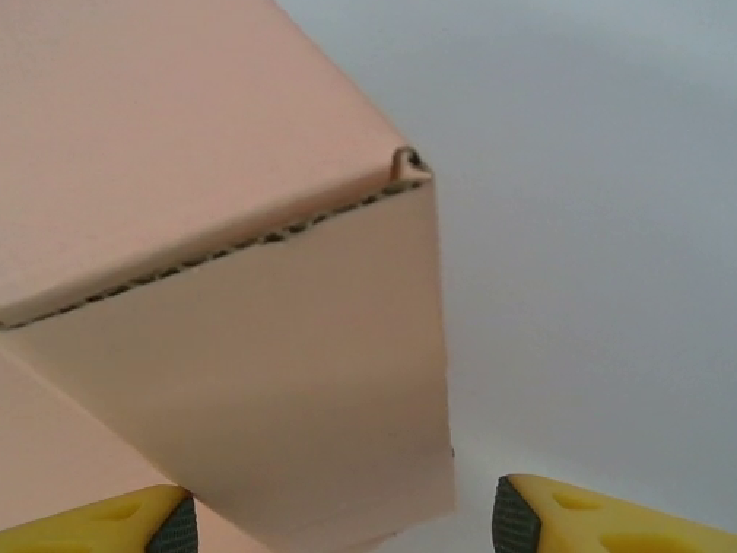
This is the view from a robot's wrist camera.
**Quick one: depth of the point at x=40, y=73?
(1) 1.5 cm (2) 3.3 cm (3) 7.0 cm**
3

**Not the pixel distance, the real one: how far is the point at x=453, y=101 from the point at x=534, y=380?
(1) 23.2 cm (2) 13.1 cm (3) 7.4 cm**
2

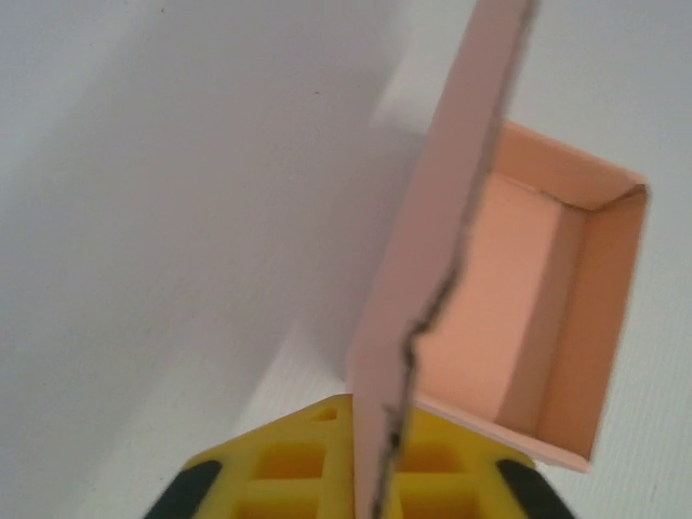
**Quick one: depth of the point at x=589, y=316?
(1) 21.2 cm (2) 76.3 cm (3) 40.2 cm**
1

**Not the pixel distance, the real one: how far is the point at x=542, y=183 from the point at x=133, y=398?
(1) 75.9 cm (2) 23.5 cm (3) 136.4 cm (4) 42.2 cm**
2

